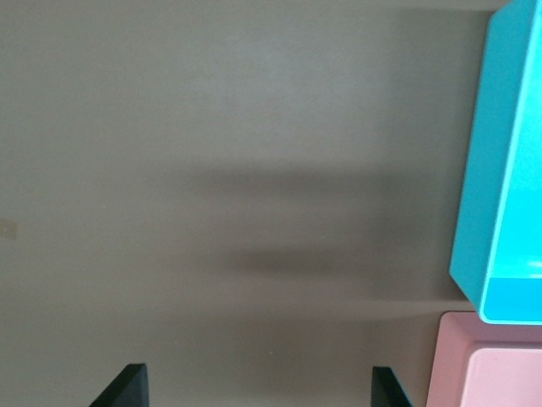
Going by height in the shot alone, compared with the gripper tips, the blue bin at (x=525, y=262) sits higher.
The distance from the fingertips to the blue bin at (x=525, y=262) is 45.0cm.
